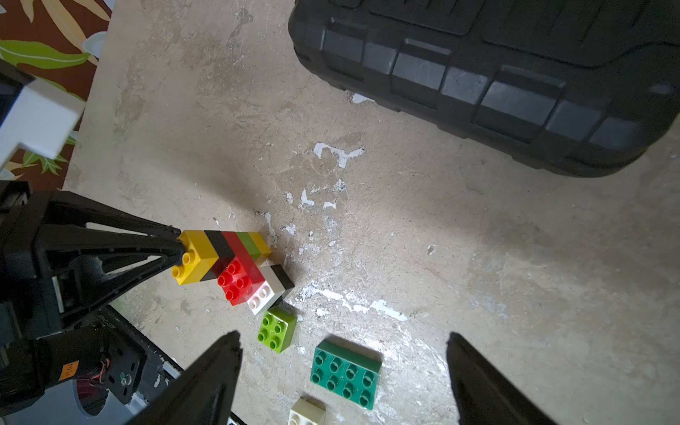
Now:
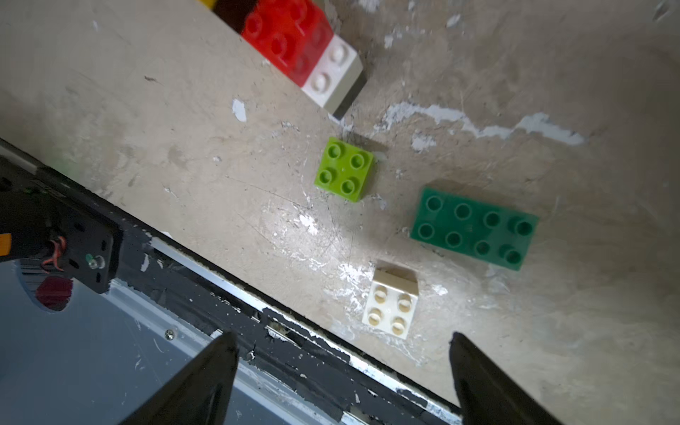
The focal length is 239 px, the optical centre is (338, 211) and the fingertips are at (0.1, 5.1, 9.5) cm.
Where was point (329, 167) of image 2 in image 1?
[264, 329]
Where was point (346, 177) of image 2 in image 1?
[272, 338]
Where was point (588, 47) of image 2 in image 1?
[399, 265]
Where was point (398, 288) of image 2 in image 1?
[307, 417]
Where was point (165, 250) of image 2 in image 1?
[171, 372]
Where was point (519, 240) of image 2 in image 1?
[368, 388]
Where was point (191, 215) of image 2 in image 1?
[189, 347]
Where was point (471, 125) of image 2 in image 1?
[347, 303]
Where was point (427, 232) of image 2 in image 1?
[316, 379]
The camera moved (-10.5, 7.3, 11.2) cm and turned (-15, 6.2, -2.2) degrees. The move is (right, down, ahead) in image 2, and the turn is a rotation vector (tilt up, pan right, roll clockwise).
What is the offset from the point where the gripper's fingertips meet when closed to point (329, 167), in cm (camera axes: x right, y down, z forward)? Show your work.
In image 1: (264, 329)
Lens distortion: small, but non-square pixels can throw off triangulation
Estimated depth ≈ 15.7 cm
Right of the camera ≈ -0.6 cm
Down from the camera ≈ -2.7 cm
Offset = (right, down, depth) − fingertips = (-0.6, -2.7, 15.7) − (0.1, 5.1, 9.5) = (-0.7, -7.8, 6.2) cm
Between the fingers? no
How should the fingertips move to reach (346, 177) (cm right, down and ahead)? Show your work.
In image 1: (272, 338)
Lens distortion: small
With the camera's turn undone = (272, 338) rotated by (15, -6.2, 2.2) degrees = (247, 266)
Parallax in x = 247 − 346 = -99 px
Pixels from centre = 247 − 338 = -91 px
Depth = (focal length × move right − pixels from centre × move ahead) / parallax = (239 × (-10.5) − (-91) × 11.2) / (-99) = (-2509.5 − (-1019.2)) / (-99) = -1490.3 / (-99) = 15.1 cm
Right of the camera = (x − centre x) × depth / focal length = (346 − 338) × 15.1 / 239 = 0.5 cm
Down from the camera = (y − centre y) × depth / focal length = (177 − 211) × 15.1 / 239 = -2.1 cm
Offset = (right, down, depth) − fingertips = (0.5, -2.1, 15.1) − (0.1, 5.1, 9.5) = (0.4, -7.2, 5.6) cm
Between the fingers? no
